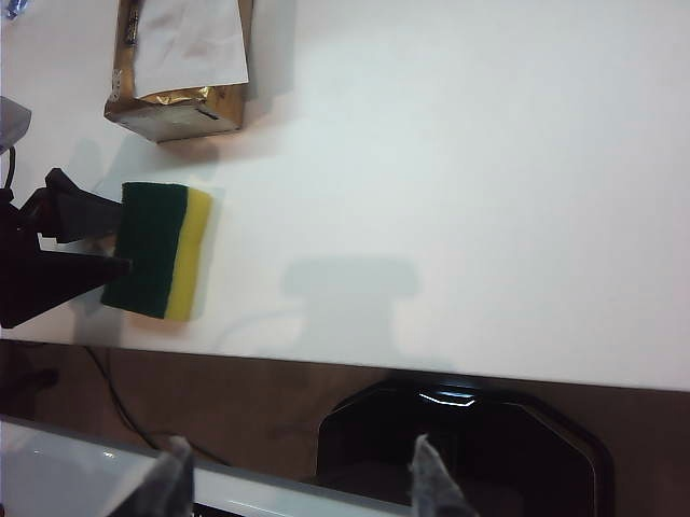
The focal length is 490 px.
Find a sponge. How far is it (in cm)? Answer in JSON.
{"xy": [164, 215], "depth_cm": 37.9}
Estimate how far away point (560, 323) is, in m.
0.265
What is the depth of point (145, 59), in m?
0.359
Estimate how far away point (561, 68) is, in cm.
28.2
